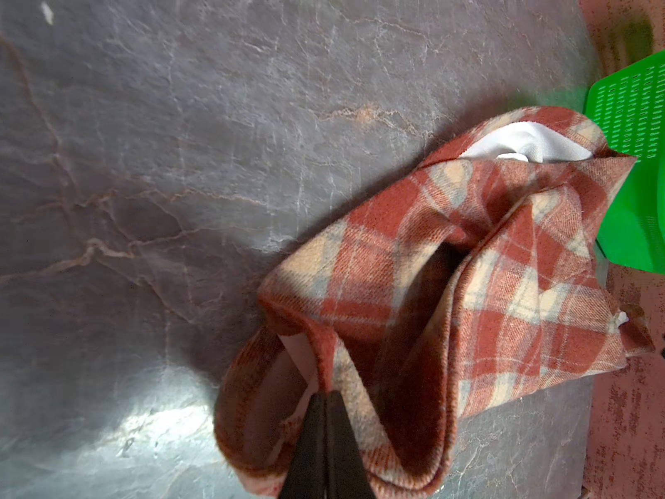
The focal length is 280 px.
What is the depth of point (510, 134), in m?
0.254
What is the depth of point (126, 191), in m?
0.106
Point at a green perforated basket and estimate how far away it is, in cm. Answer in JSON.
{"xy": [641, 108], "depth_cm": 36.5}
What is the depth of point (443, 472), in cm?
11.9
